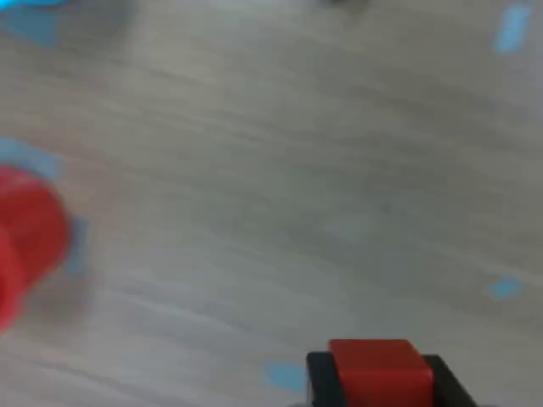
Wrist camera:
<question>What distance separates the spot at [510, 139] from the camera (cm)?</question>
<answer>I'd estimate 29.3 cm.</answer>
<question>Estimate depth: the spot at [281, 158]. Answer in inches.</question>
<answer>Roughly 12.3 in.</answer>
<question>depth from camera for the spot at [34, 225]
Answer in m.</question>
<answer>Looks like 0.305 m.</answer>
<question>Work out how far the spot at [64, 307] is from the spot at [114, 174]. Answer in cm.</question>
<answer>I'd say 10.8 cm.</answer>
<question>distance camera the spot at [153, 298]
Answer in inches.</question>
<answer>Approximately 14.0 in.</answer>
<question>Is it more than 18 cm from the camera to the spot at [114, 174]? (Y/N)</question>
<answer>Y</answer>
